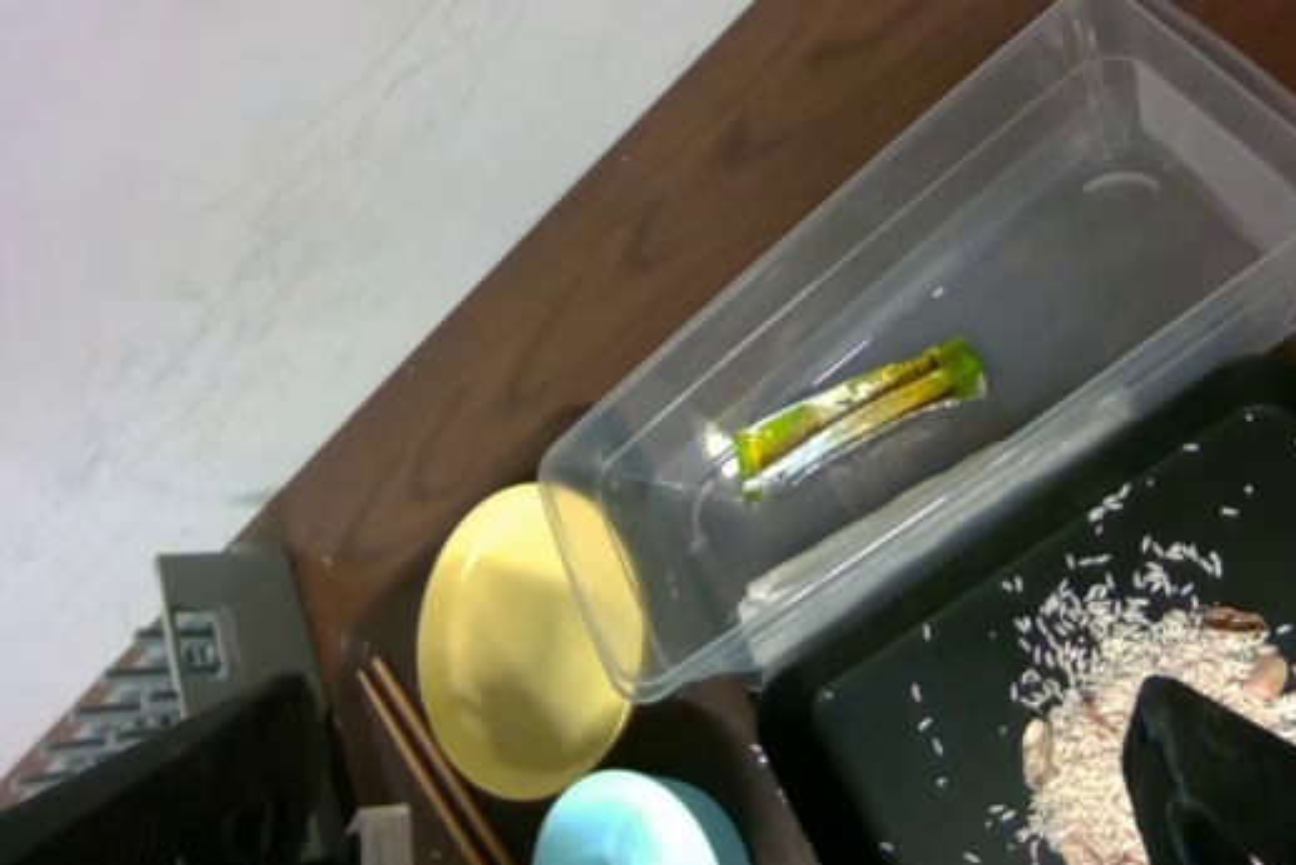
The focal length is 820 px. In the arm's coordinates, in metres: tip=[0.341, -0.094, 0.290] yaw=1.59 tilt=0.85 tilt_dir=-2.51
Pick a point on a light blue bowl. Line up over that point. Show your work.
Light blue bowl: pixel (640, 841)
Going straight down, the gripper lands at: (1108, 671)
Gap right in the image ~ -0.228 m
Gap up in the image ~ -0.091 m
Image right, in the arm's axes = (cos(yaw), sin(yaw)) = (cos(1.59), sin(1.59)) = (-0.019, 1.000)
Image up, in the arm's axes = (-sin(yaw), cos(yaw)) = (-1.000, -0.019)
Move = gap right * image right + gap up * image up = -0.228 * (-0.019, 1.000) + (-0.091) * (-1.000, -0.019) = (0.095, -0.226) m
Target = tip + move = (0.341, -0.094) + (0.095, -0.226) = (0.436, -0.320) m
Length of the move = sqrt(0.095**2 + (-0.226)**2) = 0.245 m
Lined up to begin with (within 0.02 m)? 0.245 >= 0.02, so no
